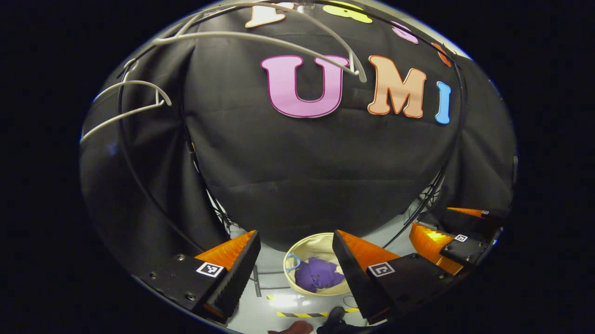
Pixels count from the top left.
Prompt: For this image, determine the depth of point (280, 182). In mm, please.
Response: Maybe 624 millimeters.

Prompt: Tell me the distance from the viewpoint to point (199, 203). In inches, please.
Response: Around 22.2 inches.

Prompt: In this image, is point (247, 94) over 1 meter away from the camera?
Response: Nope.

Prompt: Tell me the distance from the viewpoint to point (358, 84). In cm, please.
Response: Somewhere near 39.7 centimeters.

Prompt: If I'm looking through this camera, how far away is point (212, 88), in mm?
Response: Around 409 millimeters.

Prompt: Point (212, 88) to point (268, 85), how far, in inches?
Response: They're about 8.6 inches apart.

